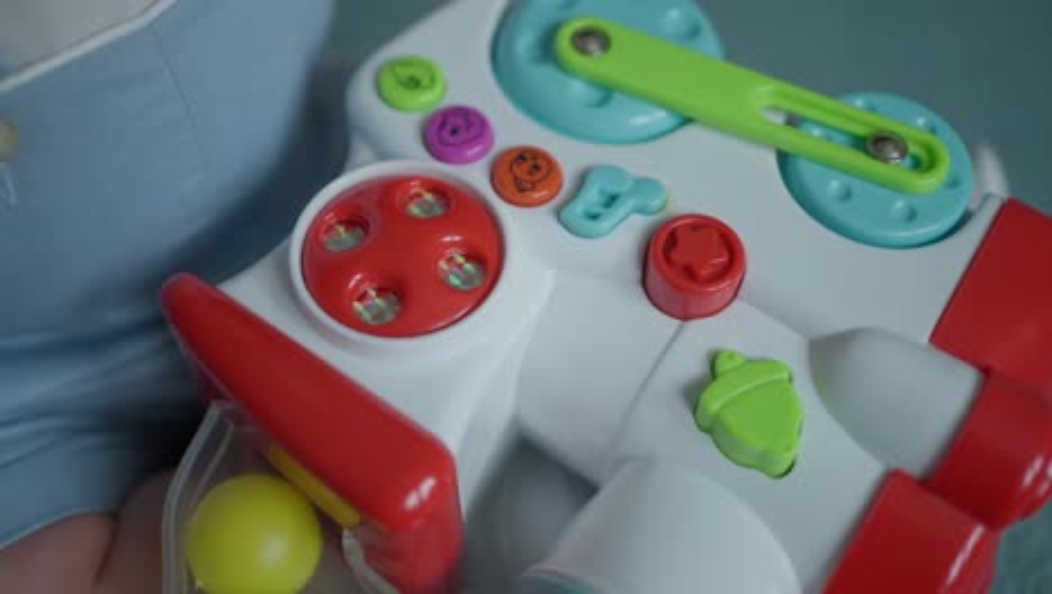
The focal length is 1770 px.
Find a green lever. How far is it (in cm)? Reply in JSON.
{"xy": [749, 104], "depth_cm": 63.0}
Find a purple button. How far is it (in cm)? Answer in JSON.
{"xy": [457, 136], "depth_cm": 62.4}
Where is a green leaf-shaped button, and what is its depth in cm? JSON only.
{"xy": [751, 412], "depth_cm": 55.7}
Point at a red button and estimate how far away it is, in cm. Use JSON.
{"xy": [403, 257], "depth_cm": 58.6}
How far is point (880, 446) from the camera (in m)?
0.559
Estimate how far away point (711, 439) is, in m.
0.564
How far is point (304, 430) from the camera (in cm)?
55.8
